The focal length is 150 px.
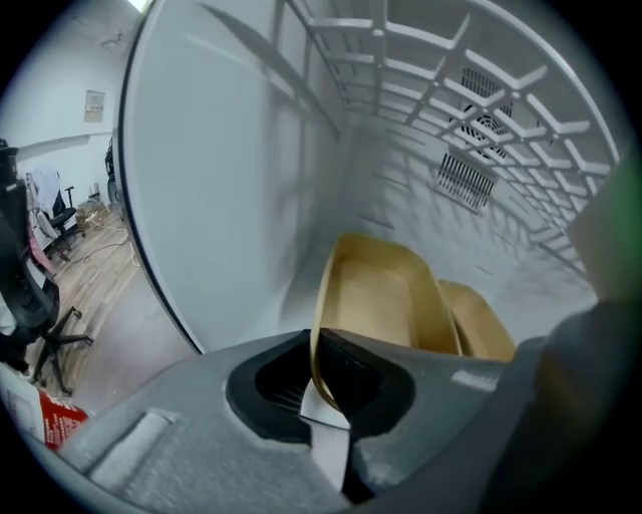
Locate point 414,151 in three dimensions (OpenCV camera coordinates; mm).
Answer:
(124, -131, 151)

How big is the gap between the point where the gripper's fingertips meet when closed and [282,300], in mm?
58

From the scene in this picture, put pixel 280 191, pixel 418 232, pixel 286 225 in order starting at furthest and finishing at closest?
pixel 418 232, pixel 286 225, pixel 280 191

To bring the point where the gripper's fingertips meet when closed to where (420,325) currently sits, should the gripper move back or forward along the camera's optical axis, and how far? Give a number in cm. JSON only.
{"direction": "forward", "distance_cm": 2.4}

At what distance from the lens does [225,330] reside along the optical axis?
8.5cm

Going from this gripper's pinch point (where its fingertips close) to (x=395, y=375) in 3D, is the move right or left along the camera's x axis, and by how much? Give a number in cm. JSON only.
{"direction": "right", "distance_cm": 2.4}

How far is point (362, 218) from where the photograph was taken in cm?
21.0

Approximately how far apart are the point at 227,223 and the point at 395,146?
20.9 cm

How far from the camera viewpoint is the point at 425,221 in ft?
0.608

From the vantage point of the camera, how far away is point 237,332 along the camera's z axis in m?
0.101

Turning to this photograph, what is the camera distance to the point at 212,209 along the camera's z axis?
50mm

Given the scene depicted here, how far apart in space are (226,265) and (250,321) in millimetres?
64

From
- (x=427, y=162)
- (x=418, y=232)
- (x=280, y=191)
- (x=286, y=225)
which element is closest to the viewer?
(x=280, y=191)

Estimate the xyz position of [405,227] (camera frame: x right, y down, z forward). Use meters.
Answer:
(0.127, -0.038, 0.198)

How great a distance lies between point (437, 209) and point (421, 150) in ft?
0.269

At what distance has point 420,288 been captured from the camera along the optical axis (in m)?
0.148

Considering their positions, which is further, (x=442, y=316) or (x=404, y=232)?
(x=404, y=232)

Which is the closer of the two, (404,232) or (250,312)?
(250,312)

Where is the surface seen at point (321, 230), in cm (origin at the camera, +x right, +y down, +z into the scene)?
(0.6, -3.5, 22.3)

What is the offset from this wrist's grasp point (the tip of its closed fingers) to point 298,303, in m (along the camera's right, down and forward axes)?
(-0.028, -0.001, 0.046)

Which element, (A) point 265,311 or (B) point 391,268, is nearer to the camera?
(A) point 265,311

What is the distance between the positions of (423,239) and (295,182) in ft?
0.658

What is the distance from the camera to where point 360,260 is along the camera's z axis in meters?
0.182

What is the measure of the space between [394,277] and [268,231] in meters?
0.156

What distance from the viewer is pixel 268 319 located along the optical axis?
12.8cm

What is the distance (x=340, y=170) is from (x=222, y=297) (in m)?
0.184

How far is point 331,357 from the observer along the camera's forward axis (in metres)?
0.085
